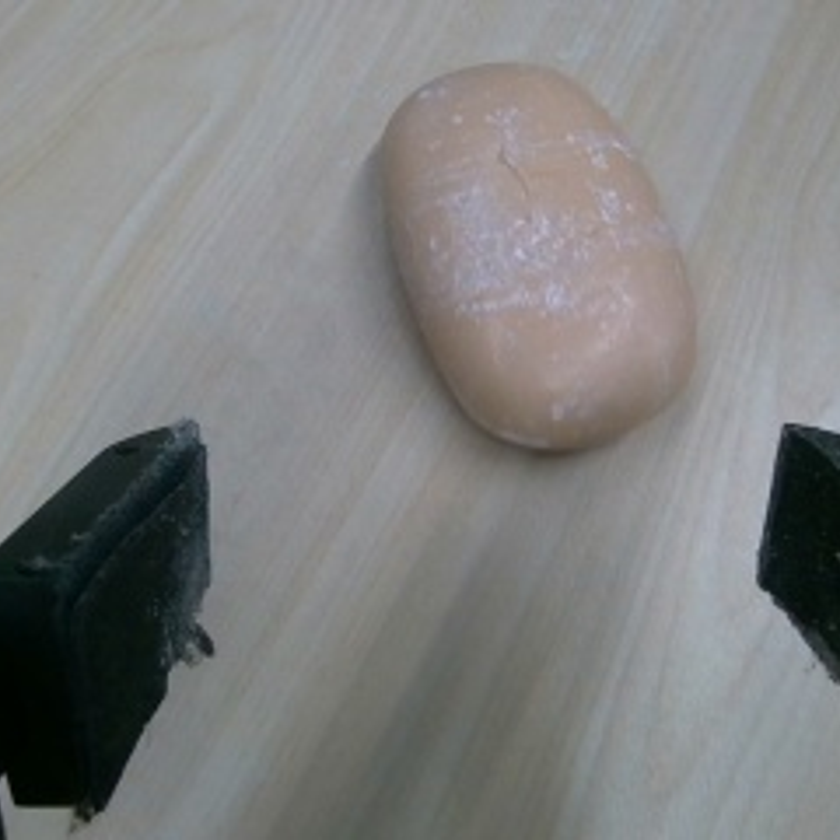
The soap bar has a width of fifty-six millimetres.
